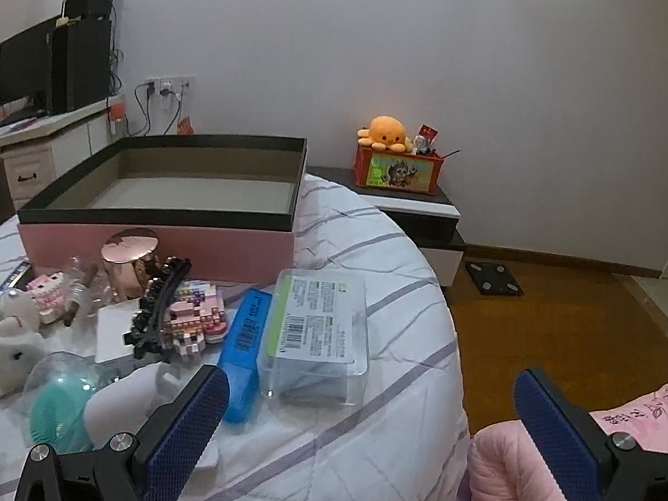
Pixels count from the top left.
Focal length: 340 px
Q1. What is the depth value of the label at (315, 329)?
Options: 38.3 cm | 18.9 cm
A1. 18.9 cm

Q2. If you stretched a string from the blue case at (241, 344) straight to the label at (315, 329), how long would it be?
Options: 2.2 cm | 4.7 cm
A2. 4.7 cm

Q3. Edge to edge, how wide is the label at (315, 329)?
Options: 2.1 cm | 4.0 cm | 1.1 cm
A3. 4.0 cm

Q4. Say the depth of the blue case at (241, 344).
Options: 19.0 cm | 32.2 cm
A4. 19.0 cm

